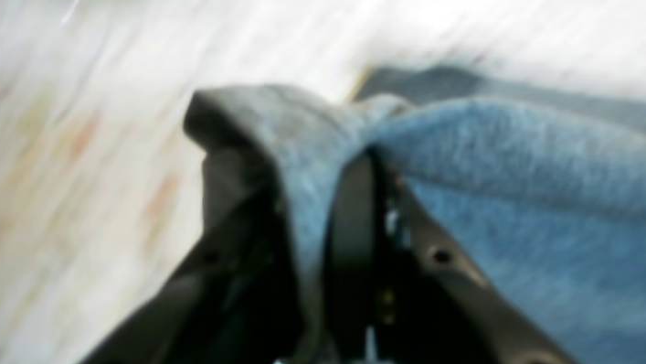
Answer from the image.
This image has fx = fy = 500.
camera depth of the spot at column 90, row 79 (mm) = 315
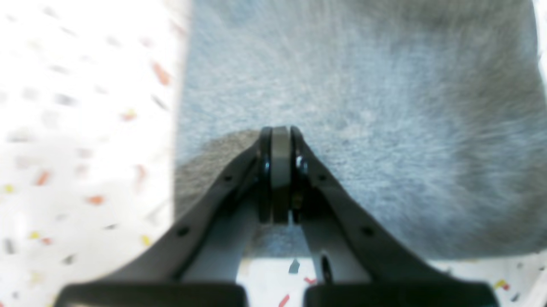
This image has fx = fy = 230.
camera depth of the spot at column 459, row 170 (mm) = 145
